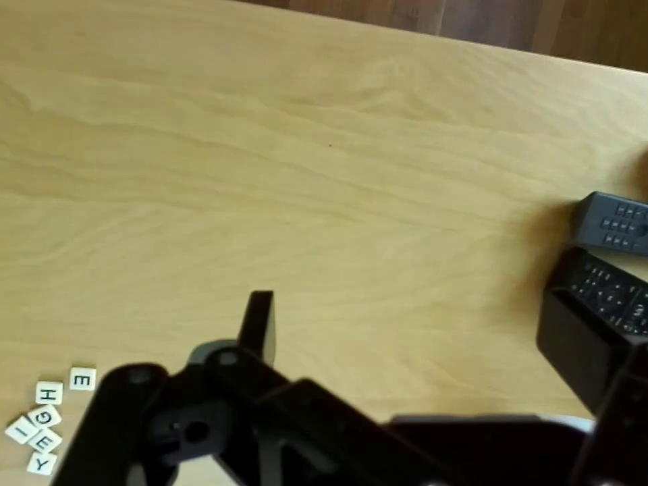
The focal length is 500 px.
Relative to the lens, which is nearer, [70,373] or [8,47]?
[8,47]

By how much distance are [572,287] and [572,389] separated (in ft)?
1.05

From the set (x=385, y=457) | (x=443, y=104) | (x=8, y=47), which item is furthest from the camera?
(x=443, y=104)

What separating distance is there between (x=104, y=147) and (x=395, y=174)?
216mm

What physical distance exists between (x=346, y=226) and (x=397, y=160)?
6.6cm

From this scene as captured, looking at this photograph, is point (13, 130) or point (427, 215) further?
point (427, 215)

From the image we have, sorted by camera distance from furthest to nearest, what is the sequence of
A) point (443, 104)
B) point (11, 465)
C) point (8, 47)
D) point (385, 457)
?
1. point (11, 465)
2. point (443, 104)
3. point (8, 47)
4. point (385, 457)

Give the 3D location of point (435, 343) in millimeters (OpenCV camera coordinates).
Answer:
(102, 92, 453)

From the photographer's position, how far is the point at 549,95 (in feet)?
1.31

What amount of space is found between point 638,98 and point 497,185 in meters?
0.14

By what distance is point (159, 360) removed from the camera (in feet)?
1.34

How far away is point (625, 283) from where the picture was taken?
0.44m

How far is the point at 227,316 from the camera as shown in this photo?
1.338 feet

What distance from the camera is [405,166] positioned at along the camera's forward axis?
1.292ft

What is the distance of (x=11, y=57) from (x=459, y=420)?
13.78 inches

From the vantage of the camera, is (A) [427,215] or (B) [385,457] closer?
(B) [385,457]

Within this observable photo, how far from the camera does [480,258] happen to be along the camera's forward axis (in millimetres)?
434

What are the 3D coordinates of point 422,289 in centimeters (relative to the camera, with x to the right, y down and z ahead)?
(8.5, 4.0, 43.3)

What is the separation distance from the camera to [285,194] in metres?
0.38

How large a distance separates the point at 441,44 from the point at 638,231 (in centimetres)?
23.2

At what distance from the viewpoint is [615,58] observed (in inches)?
46.35

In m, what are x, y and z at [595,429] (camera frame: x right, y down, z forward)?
(0.045, 0.031, 0.083)

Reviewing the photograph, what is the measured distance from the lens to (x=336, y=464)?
7.8 cm
